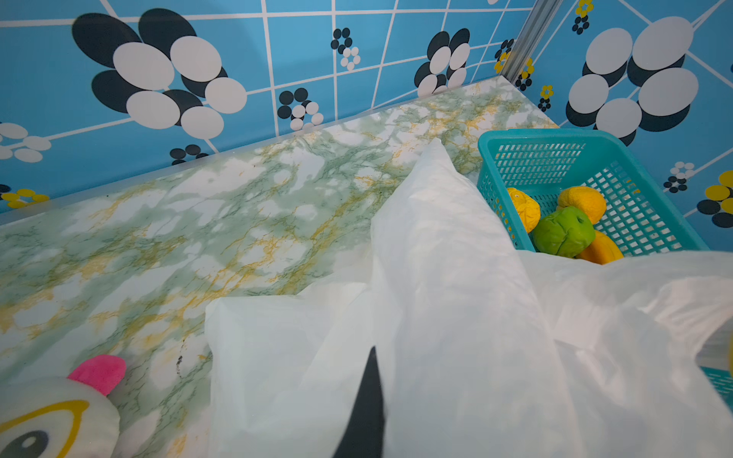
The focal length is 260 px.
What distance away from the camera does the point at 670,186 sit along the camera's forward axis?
0.513m

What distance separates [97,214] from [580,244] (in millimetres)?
659

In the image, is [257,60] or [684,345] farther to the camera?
[257,60]

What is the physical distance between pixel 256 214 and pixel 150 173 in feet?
0.618

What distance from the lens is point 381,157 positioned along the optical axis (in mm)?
463

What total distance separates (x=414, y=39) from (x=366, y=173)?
0.258 meters

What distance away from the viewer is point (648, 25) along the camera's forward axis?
0.464 meters

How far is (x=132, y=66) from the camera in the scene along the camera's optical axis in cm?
30.9

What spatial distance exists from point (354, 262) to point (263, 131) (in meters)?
0.283

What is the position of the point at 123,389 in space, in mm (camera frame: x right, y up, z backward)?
(-261, -167, -261)

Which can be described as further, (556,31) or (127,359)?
(556,31)

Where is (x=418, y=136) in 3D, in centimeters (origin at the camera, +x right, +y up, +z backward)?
(7.2, 13.9, -50.5)

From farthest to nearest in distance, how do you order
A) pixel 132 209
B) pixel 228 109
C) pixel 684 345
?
pixel 228 109
pixel 132 209
pixel 684 345

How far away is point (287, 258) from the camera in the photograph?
35.0 cm

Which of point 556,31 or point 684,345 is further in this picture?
point 556,31

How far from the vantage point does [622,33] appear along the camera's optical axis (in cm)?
49.6

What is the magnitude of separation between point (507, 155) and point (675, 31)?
369 millimetres

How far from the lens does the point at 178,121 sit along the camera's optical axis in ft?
1.240

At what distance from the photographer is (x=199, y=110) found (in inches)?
15.04

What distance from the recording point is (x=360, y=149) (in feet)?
1.528

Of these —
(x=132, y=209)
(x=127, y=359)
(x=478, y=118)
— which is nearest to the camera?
(x=127, y=359)

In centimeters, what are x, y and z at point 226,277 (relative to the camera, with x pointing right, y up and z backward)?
(-19.8, -7.8, -32.6)
